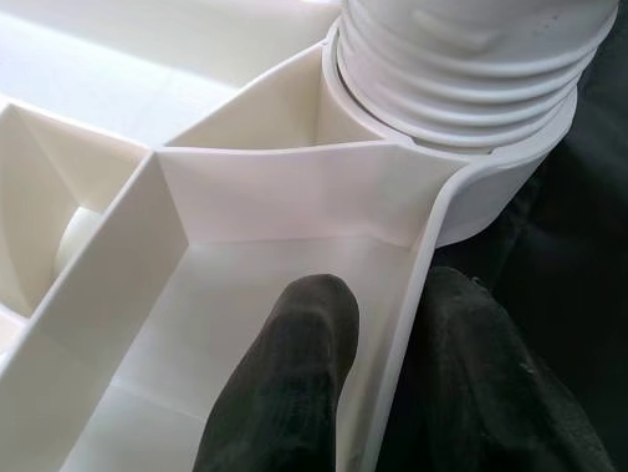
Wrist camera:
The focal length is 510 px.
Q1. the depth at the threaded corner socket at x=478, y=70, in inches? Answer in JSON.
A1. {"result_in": 3.3}

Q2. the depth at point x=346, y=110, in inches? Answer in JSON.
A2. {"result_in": 4.3}

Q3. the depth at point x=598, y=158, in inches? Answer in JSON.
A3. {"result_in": 5.9}

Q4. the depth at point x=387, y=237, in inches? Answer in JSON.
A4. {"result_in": 5.1}

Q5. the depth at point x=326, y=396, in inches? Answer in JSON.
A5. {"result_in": 2.5}

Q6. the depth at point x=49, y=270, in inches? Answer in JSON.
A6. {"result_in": 5.3}

